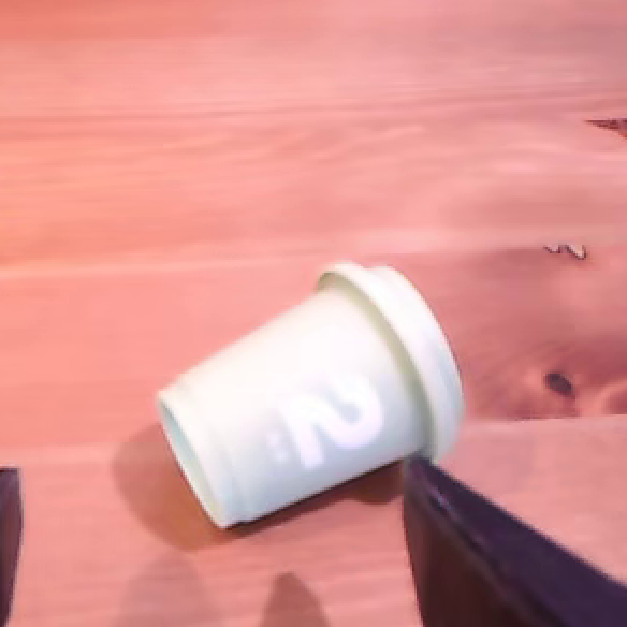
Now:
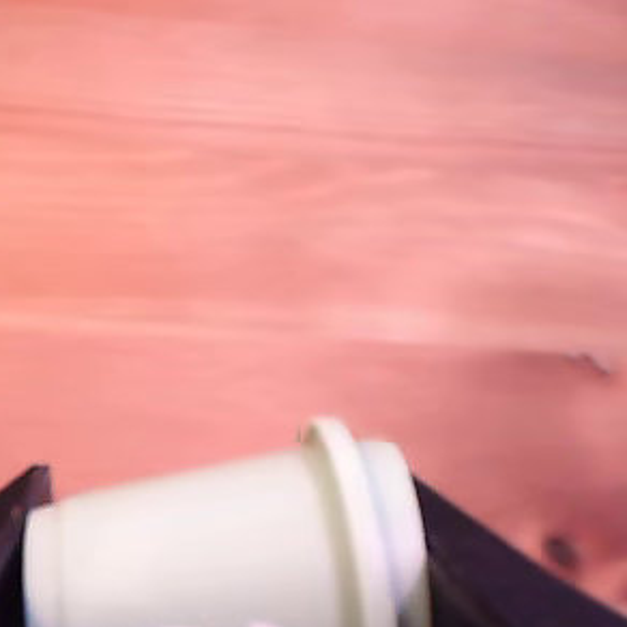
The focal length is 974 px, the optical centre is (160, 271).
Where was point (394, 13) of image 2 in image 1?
[374, 11]
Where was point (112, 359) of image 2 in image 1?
[194, 288]
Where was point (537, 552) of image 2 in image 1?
[540, 386]
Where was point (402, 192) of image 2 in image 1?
[401, 144]
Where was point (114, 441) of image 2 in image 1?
[206, 343]
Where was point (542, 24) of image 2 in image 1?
[498, 4]
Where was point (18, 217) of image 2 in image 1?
[101, 197]
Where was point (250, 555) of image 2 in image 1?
[326, 362]
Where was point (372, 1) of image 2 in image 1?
[355, 3]
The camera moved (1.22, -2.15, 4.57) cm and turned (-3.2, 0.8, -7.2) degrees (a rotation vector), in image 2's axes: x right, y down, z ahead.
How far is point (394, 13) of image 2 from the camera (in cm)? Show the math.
Same point in image 1: (374, 11)
Lens distortion: small
With the camera's turn undone = (374, 11) rotated by (3.2, -0.8, 7.2) degrees = (398, -19)
Parallax in y = -19 − 13 = -32 px
Pixels from centre = -19 − 271 = -290 px
Depth = (focal length × move down − pixels from centre × move ahead) ÷ parallax = (974 × (-2.15) − (-290) × 4.57) ÷ (-32) = (-2094.1 − (-1325.3)) ÷ (-32) = -768.8 ÷ (-32) = 24.0 cm
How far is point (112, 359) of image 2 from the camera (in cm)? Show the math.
Same point in image 1: (194, 288)
Lens distortion: small
With the camera's turn undone = (194, 288) rotated by (3.2, -0.8, 7.2) degrees = (181, 237)
Parallax in y = 237 − 359 = -122 px
Pixels from centre = 237 − 271 = -34 px
Depth = (focal length × move down − pixels from centre × move ahead) ÷ parallax = (974 × (-2.15) − (-34) × 4.57) ÷ (-122) = (-2094.1 − (-155.38)) ÷ (-122) = -1938.72 ÷ (-122) = 15.9 cm
